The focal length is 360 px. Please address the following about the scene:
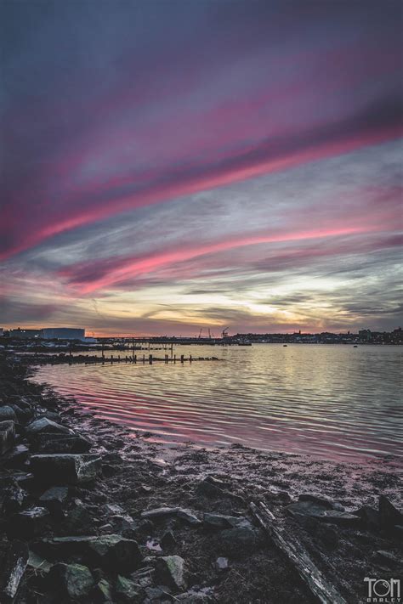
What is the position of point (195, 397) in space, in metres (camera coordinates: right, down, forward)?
(-0.41, 7.11, 26.31)

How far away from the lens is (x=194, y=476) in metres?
10.1

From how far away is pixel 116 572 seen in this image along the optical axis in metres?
5.10

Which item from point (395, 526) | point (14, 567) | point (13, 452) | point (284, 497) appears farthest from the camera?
point (13, 452)

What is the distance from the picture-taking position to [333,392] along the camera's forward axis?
30.5 meters

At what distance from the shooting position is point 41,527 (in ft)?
19.1

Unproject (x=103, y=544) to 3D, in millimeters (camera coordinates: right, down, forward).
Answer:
(-1435, 3552, 5191)

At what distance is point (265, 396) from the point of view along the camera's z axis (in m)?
27.6

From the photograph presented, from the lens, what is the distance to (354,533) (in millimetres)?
6383

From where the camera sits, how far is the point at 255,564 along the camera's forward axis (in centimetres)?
535

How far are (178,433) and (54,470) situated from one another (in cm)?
829

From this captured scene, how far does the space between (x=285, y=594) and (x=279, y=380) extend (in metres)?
36.9

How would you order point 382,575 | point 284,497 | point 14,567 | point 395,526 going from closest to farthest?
1. point 14,567
2. point 382,575
3. point 395,526
4. point 284,497

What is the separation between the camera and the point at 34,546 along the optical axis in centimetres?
522

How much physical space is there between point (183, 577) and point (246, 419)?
1434 centimetres

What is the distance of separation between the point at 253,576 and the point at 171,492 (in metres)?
3.79

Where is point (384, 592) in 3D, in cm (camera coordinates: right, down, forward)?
(256, 407, 497)

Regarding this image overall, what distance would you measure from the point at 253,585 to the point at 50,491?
4.35 meters

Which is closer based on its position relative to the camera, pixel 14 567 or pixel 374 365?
pixel 14 567

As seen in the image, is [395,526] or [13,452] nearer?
[395,526]

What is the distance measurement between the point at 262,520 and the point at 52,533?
3616 millimetres

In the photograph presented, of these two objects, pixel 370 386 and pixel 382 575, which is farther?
pixel 370 386

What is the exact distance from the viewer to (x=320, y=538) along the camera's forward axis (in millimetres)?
6098
